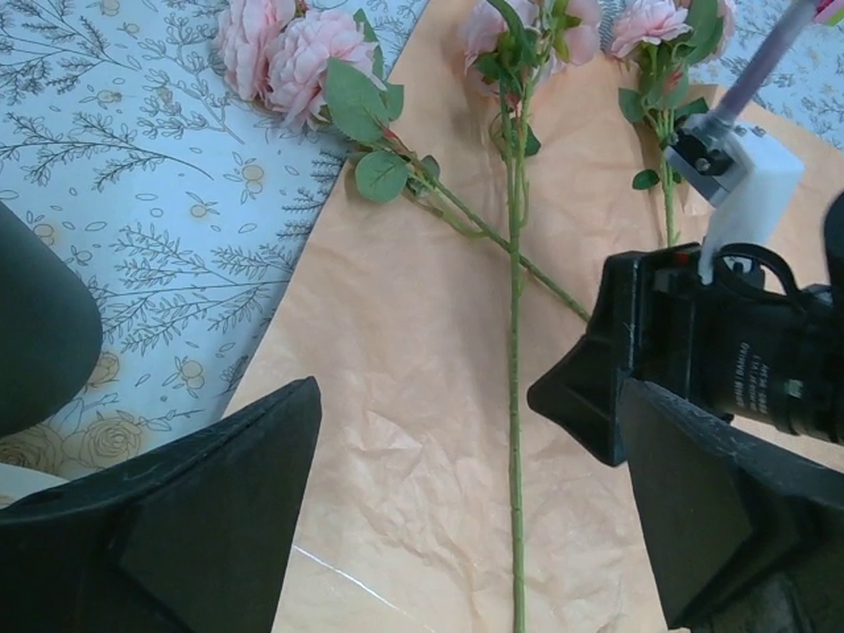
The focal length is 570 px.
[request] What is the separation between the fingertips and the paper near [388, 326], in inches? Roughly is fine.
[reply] 8 inches
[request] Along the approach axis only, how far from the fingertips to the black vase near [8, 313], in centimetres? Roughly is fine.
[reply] 5 centimetres
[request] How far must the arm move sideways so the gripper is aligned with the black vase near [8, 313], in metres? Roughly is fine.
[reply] Left 0.17 metres
